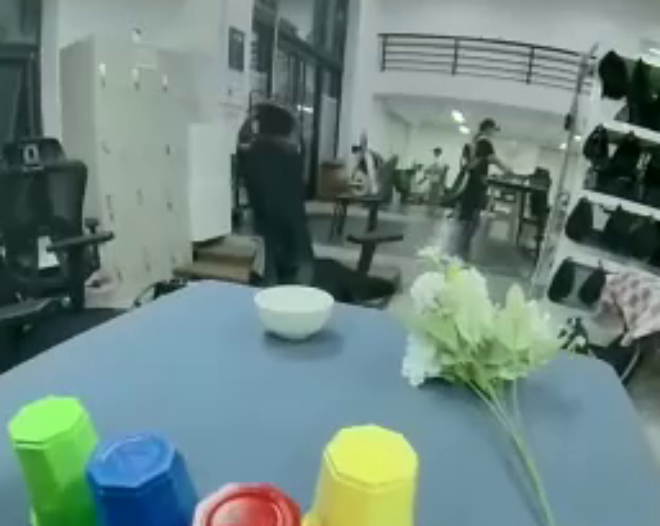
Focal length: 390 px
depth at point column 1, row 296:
1.098 m
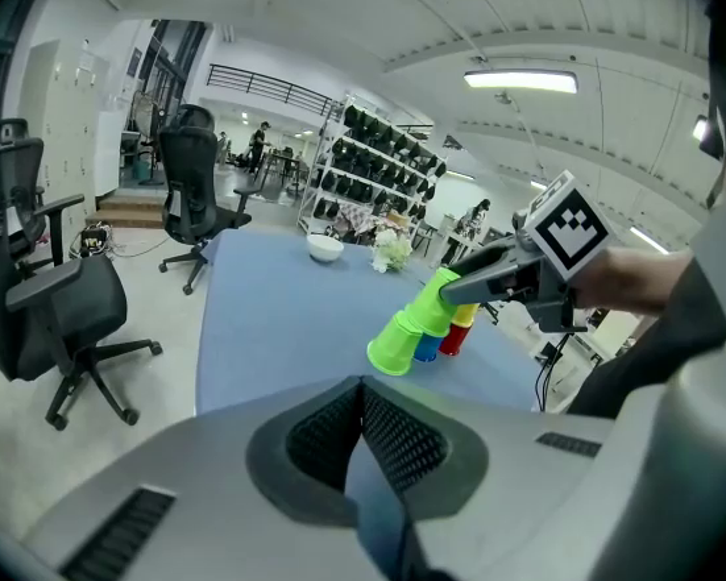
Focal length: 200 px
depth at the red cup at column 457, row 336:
0.343 m
